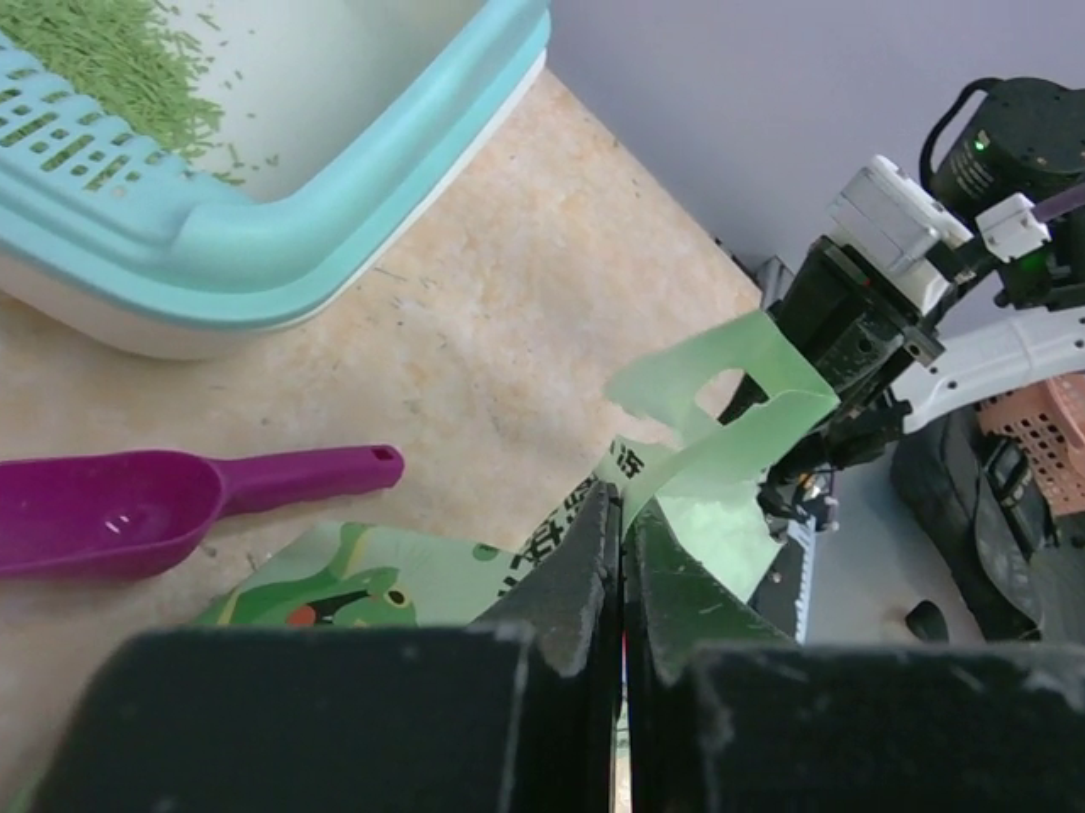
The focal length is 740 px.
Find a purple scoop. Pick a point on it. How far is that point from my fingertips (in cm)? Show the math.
Where the fingertips would meet: at (624, 502), depth ≈ 14.9 cm
Purple scoop: at (60, 517), depth ≈ 31.1 cm
Forward = object depth − fingertip depth = 31.1 − 14.9 = 16.2 cm
Right of the fingertips ≈ -24.2 cm
Down from the fingertips ≈ 2.8 cm
Total distance = √(forward² + right² + down²) = √(16.2² + (-24.2)² + 2.8²) = 29.3 cm
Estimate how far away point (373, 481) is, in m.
0.422
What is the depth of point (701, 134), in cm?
84.5
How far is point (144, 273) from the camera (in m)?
0.292
